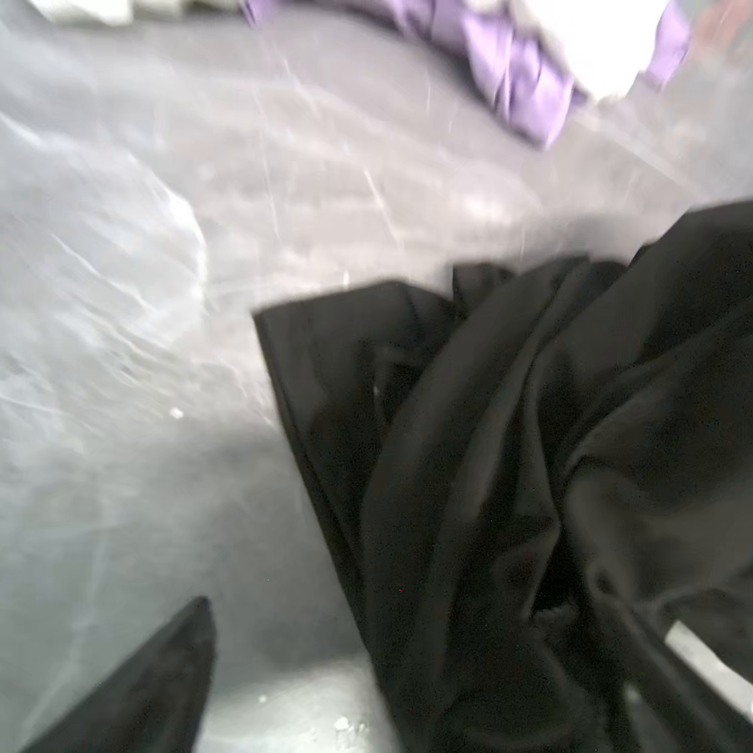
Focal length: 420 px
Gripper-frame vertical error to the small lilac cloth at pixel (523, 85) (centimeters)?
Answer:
up 12.4
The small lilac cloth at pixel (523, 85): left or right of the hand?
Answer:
right
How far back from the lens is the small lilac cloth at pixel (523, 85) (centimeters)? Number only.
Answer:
25.1
